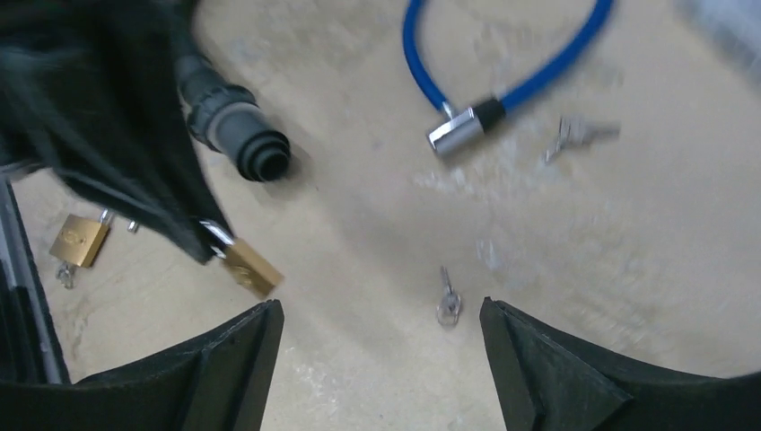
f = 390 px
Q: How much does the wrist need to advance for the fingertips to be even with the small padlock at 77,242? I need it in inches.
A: 8.8 inches
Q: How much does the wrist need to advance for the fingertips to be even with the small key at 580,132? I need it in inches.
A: 6.3 inches
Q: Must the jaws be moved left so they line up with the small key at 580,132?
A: No
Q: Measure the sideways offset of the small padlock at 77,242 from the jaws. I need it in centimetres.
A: 34.1 centimetres to the left
